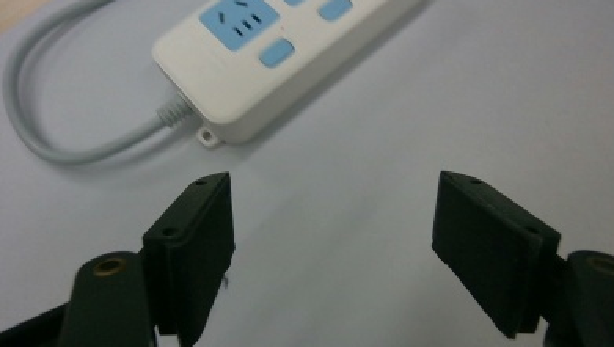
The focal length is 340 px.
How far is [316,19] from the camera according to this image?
0.184m

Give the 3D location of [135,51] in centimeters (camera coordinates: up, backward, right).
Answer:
(8.1, -22.3, -11.3)

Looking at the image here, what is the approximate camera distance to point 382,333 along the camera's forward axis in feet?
0.536

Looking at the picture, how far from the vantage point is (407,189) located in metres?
0.186

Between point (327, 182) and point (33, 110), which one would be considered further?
point (33, 110)

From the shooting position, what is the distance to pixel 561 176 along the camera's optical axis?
0.604 ft

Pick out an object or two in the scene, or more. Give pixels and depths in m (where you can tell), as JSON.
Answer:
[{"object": "cord", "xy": [33, 140]}, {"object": "power strip", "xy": [280, 49], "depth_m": 0.179}]

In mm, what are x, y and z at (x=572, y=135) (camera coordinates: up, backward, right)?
(21, -192, 151)

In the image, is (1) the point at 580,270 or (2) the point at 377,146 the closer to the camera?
(1) the point at 580,270

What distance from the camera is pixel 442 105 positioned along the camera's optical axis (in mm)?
197

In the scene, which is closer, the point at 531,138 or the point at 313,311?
the point at 313,311

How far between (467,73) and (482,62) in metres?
0.013

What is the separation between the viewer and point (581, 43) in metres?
0.212

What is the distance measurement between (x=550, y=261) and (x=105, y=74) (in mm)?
248

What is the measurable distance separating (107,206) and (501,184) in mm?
217

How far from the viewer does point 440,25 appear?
8.48 inches

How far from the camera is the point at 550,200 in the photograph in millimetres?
180

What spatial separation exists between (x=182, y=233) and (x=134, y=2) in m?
0.235
